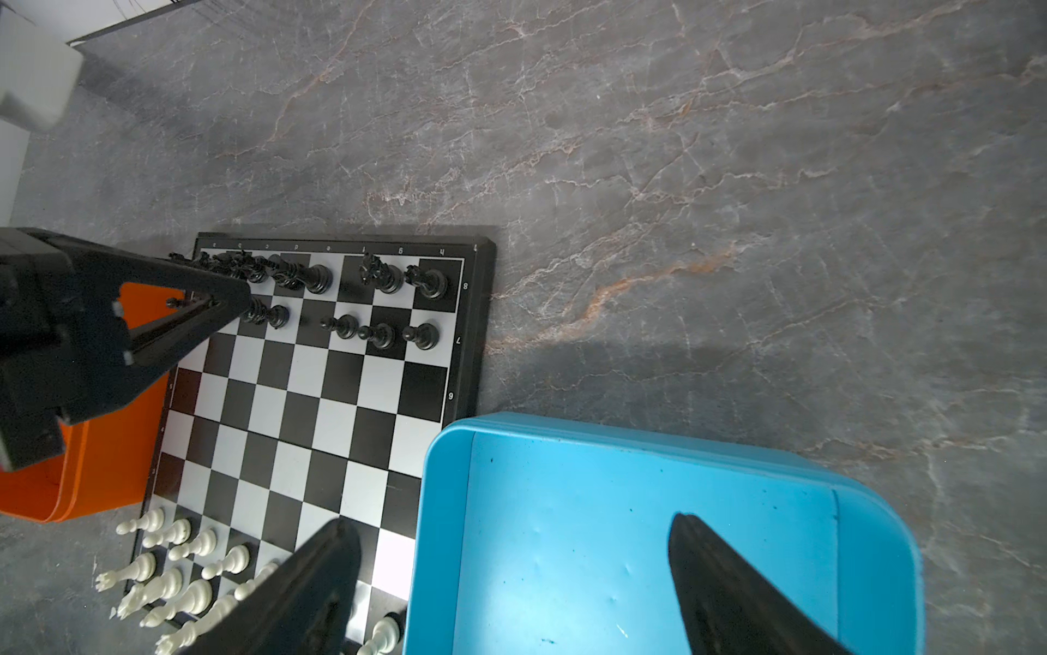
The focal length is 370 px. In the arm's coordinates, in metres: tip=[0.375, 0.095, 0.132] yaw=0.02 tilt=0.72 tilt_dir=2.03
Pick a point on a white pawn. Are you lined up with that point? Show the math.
White pawn: pixel (194, 601)
Going straight down, the gripper lands at: (581, 459)
Error right in the picture ≈ -0.266 m
Error up in the picture ≈ -0.098 m
Picture right, in the arm's axes = (cos(yaw), sin(yaw)) = (cos(0.02), sin(0.02)) = (1.000, 0.020)
Picture up, in the arm's axes = (-sin(yaw), cos(yaw)) = (-0.020, 1.000)
Move = error right × picture right + error up × picture up = -0.266 × (1.000, 0.020) + (-0.098) × (-0.020, 1.000) = (-0.264, -0.103) m
Target = tip + move = (0.375, 0.095) + (-0.264, -0.103) = (0.111, -0.008) m
Distance to move = √((-0.264)² + (-0.103)²) = 0.283 m
Lined up (within 0.02 m)? 0.283 ≥ 0.02, so no
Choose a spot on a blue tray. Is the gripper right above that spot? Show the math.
Blue tray: pixel (550, 501)
Going straight down, the gripper lands at: (581, 459)
Error right in the picture ≈ -0.018 m
Error up in the picture ≈ -0.023 m
Picture right, in the arm's axes = (cos(yaw), sin(yaw)) = (cos(0.02), sin(0.02)) = (1.000, 0.020)
Picture up, in the arm's axes = (-sin(yaw), cos(yaw)) = (-0.020, 1.000)
Move = error right × picture right + error up × picture up = -0.018 × (1.000, 0.020) + (-0.023) × (-0.020, 1.000) = (-0.018, -0.023) m
Target = tip + move = (0.375, 0.095) + (-0.018, -0.023) = (0.357, 0.072) m
Distance to move = √((-0.018)² + (-0.023)²) = 0.029 m
Lined up (within 0.02 m)? 0.029 ≥ 0.02, so no
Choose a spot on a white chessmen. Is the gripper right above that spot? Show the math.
White chessmen: pixel (139, 569)
Going straight down, the gripper lands at: (581, 459)
Error right in the picture ≈ -0.333 m
Error up in the picture ≈ -0.088 m
Picture right, in the arm's axes = (cos(yaw), sin(yaw)) = (cos(0.02), sin(0.02)) = (1.000, 0.020)
Picture up, in the arm's axes = (-sin(yaw), cos(yaw)) = (-0.020, 1.000)
Move = error right × picture right + error up × picture up = -0.333 × (1.000, 0.020) + (-0.088) × (-0.020, 1.000) = (-0.331, -0.095) m
Target = tip + move = (0.375, 0.095) + (-0.331, -0.095) = (0.044, 0.000) m
Distance to move = √((-0.331)² + (-0.095)²) = 0.344 m
Lined up (within 0.02 m)? 0.344 ≥ 0.02, so no
